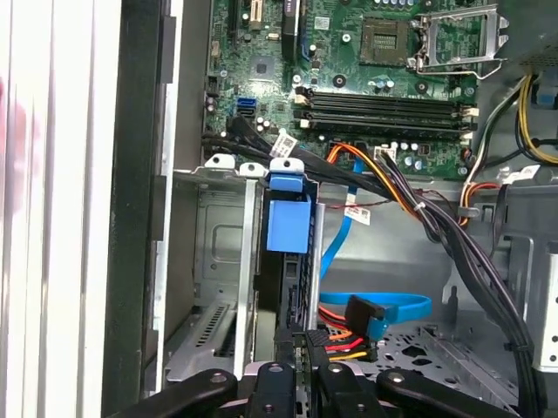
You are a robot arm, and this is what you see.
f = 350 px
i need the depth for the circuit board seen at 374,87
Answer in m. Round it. 0.31 metres
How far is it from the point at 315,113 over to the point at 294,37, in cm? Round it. 7 centimetres
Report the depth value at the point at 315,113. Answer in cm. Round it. 31 centimetres
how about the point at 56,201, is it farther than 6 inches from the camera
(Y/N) Y
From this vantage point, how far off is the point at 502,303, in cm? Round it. 21 centimetres
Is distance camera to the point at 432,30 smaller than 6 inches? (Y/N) N
